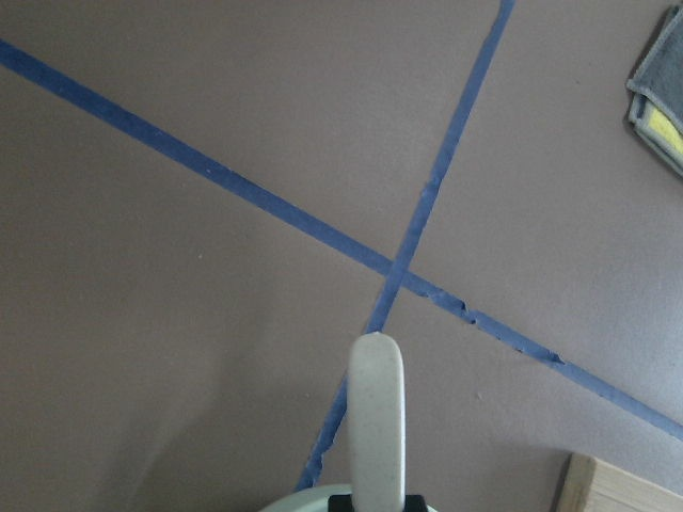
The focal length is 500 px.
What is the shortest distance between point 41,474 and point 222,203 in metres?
0.139

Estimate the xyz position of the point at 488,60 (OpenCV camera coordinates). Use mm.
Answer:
(92, -125, 313)

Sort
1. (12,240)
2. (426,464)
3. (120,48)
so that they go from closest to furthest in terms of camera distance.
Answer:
(12,240) < (120,48) < (426,464)

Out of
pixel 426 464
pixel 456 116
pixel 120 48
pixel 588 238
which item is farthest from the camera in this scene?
pixel 588 238

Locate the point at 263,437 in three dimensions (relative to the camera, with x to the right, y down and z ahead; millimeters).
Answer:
(-38, 87, 241)

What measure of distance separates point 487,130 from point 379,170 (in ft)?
0.270

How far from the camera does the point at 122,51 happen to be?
228 millimetres

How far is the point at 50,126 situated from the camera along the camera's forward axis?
0.214 meters

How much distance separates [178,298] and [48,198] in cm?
6.9

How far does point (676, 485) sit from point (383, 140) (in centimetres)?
32.8

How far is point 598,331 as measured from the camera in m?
0.336

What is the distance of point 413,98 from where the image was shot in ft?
0.949

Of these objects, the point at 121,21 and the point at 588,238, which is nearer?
the point at 121,21

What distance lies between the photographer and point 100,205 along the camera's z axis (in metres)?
0.220

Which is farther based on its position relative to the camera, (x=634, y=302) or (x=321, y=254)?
(x=634, y=302)

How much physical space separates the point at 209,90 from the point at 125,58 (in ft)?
0.129

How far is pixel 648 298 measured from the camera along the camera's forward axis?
0.358 meters

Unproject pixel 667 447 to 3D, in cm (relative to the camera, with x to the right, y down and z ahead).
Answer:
(23.5, 13.6, 35.6)

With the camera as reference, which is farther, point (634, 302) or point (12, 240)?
point (634, 302)

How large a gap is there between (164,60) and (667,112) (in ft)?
1.138

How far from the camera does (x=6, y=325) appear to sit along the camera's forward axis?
0.203 m

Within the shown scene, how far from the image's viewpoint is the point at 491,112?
1.022 ft

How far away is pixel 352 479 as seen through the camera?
14.0 centimetres
